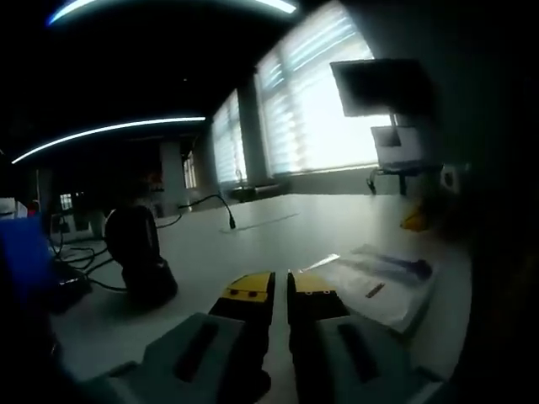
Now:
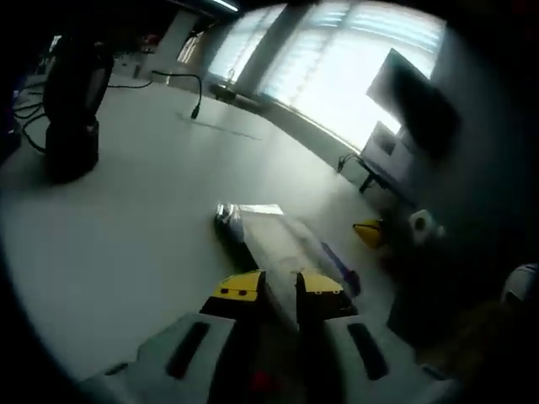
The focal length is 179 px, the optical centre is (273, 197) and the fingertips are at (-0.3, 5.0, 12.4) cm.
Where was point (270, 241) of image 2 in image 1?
[335, 279]
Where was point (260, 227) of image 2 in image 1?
[324, 274]
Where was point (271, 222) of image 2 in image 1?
[332, 266]
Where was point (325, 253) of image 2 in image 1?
[385, 263]
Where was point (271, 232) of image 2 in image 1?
[334, 273]
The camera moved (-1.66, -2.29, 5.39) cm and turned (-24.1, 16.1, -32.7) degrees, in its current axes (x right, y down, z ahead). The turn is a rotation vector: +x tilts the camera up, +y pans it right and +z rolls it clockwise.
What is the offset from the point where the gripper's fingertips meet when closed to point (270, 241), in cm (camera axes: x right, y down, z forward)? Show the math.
In image 1: (335, 279)
Lens distortion: too large to triangulate
Estimated depth ≈ 17.8 cm
Right of the camera = (x - centre x) · depth / focal length = (270 - 273) · 17.8 / 179 = -0.3 cm
Down from the camera = (y - centre y) · depth / focal length = (241 - 197) · 17.8 / 179 = 4.4 cm
From the fingertips = (right, down, depth) - fingertips = (-0.3, 4.4, 17.8) - (-0.3, 5.0, 12.4) = (0.0, -0.6, 5.4) cm
Would closing now pinch that exact spot? no
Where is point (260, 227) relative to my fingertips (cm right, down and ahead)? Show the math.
In image 1: (324, 274)
Lens distortion: too large to triangulate
Estimated depth ≈ 18.9 cm
Right of the camera = (x - centre x) · depth / focal length = (260 - 273) · 18.9 / 179 = -1.4 cm
Down from the camera = (y - centre y) · depth / focal length = (227 - 197) · 18.9 / 179 = 3.2 cm
From the fingertips = (right, down, depth) - fingertips = (-1.4, 3.2, 18.9) - (-0.3, 5.0, 12.4) = (-1.1, -1.8, 6.5) cm
Would closing now pinch that exact spot? no
